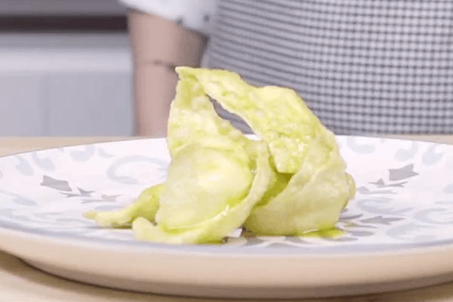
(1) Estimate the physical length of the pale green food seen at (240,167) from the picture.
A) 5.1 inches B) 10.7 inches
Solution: A
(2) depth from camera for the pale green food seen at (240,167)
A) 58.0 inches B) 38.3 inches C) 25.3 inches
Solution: C
